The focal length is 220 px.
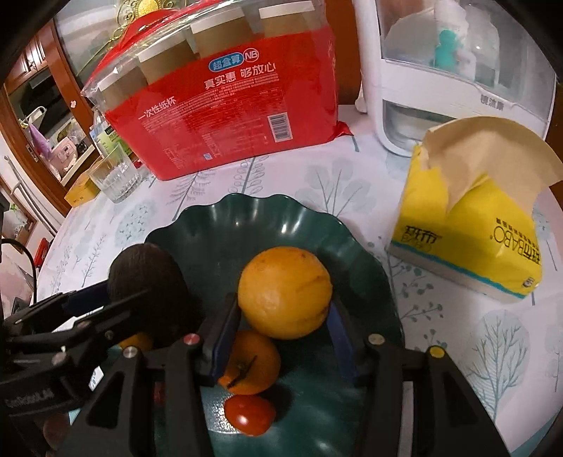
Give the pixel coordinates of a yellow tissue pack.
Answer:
(468, 239)

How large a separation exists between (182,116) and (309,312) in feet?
0.767

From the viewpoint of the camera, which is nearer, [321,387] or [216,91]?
[321,387]

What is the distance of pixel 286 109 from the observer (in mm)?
203

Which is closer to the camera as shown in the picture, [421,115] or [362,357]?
[362,357]

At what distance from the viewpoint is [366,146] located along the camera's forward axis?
23.5 cm

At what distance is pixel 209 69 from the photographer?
0.491ft

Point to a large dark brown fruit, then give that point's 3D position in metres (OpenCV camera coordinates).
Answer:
(148, 278), at (-0.094, 0.026, 0.128)

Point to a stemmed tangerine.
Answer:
(253, 362)

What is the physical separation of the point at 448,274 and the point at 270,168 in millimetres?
214

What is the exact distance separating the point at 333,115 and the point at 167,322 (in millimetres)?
273

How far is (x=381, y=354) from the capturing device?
67 millimetres

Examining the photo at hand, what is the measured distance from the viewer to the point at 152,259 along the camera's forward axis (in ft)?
0.436

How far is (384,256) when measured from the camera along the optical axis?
0.506ft

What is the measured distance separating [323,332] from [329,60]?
248 mm

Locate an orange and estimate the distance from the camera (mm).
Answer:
(285, 292), 99 mm

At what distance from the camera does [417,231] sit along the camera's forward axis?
11.7 cm

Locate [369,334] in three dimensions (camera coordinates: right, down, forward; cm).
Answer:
(3.8, 4.0, 8.2)

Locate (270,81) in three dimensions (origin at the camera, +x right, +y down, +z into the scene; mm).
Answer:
(-12, -159, 170)

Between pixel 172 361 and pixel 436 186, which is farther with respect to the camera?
pixel 436 186

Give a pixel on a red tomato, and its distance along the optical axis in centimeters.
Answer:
(250,415), 8.8 centimeters

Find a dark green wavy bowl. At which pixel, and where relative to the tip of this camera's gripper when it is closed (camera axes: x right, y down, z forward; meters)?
(246, 211), offset (-0.031, -0.062, 0.050)

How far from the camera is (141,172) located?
33.5cm
